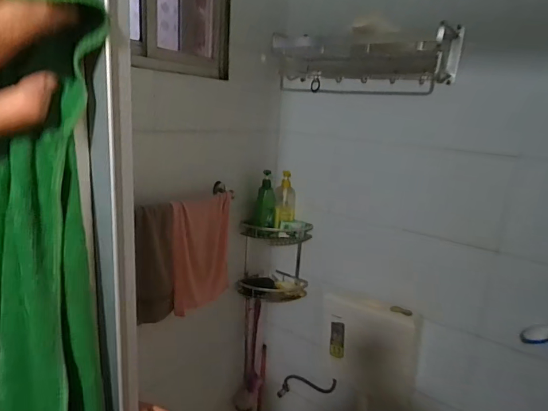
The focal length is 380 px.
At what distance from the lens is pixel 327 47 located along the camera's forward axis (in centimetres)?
137.7

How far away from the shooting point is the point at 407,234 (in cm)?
119.1

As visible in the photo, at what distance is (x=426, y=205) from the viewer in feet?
3.570

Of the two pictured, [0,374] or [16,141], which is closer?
[16,141]

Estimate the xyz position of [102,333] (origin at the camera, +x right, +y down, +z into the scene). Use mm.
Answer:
(-147, 110, 324)

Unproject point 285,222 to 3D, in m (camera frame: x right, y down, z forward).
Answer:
(0.047, 0.067, 1.525)

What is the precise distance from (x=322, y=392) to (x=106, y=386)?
137.8 centimetres

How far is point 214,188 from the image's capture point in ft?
4.432

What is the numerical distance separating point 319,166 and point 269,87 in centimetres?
40.8

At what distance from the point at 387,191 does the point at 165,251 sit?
29.13 inches

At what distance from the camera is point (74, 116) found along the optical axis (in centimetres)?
26.2

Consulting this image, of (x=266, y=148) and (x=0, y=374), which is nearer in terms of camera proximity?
(x=0, y=374)

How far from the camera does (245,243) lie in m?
1.559

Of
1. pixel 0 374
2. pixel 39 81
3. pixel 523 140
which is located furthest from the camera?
pixel 523 140

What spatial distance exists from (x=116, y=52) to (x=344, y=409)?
152.6 cm

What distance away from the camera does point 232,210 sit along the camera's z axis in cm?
154.5

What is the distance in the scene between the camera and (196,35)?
1337 millimetres

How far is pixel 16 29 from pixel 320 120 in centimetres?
159.4

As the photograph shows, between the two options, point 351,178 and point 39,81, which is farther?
point 351,178

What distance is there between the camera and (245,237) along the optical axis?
5.088ft

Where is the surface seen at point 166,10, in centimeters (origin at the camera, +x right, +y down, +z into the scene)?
(-33.8, -61.3, 119.4)

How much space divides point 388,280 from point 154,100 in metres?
0.956

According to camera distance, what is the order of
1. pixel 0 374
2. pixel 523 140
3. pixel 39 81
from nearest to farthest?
pixel 39 81, pixel 0 374, pixel 523 140
